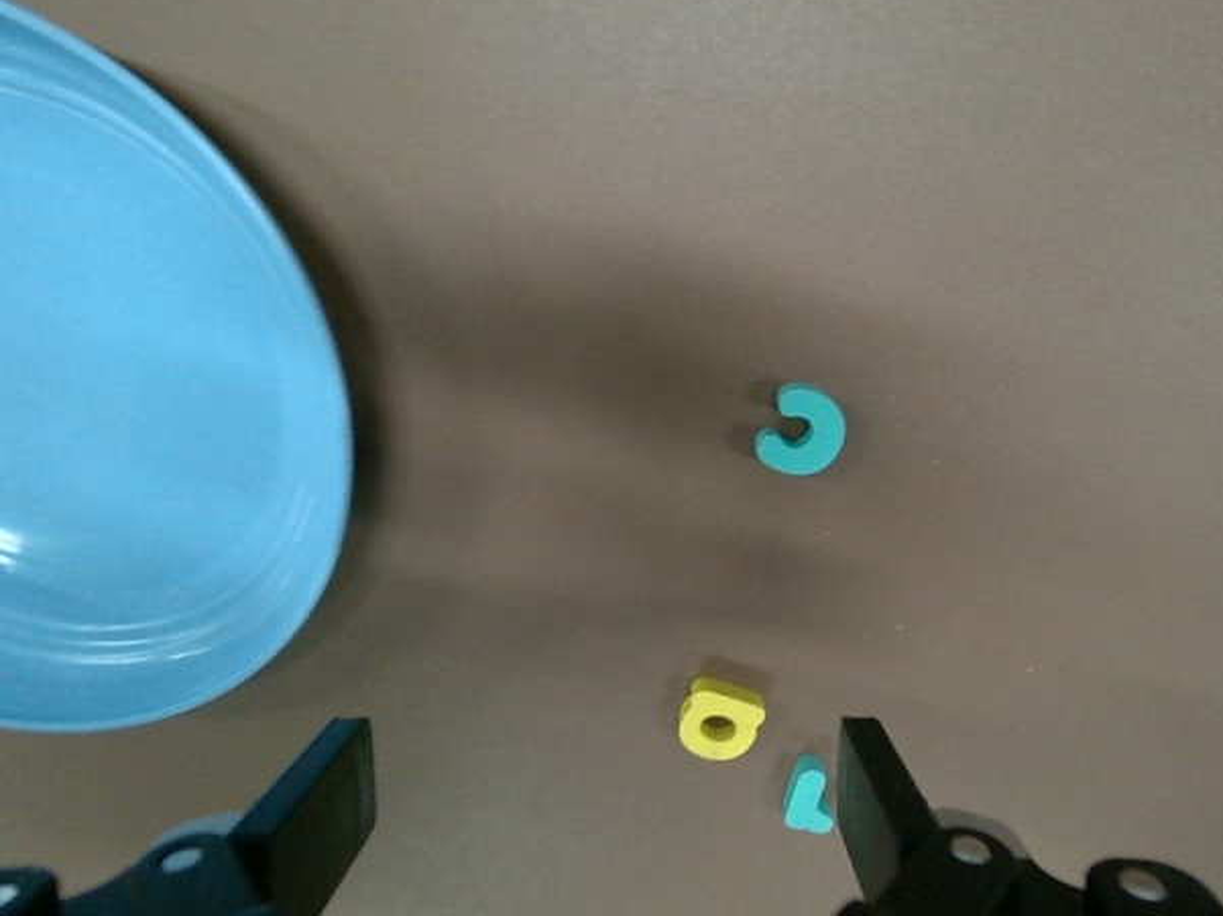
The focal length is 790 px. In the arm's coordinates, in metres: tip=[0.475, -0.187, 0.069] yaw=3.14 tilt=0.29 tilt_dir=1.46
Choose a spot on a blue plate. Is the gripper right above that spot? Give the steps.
Blue plate: pixel (143, 469)
Where the gripper would land: (629, 551)
Gap right in the image ~ -0.139 m
Gap up in the image ~ 0.029 m
Image right, in the arm's axes = (cos(yaw), sin(yaw)) = (cos(3.14), sin(3.14)) = (-1.000, 0.002)
Image up, in the arm's axes = (-sin(yaw), cos(yaw)) = (-0.002, -1.000)
Move = gap right * image right + gap up * image up = -0.139 * (-1.000, 0.002) + 0.029 * (-0.002, -1.000) = (0.139, -0.029) m
New position = tip + move = (0.475, -0.187) + (0.139, -0.029) = (0.614, -0.216) m
Length of the move = sqrt(0.139**2 + (-0.029)**2) = 0.142 m
Lined up (within 0.02 m)? 0.142 >= 0.02, so no
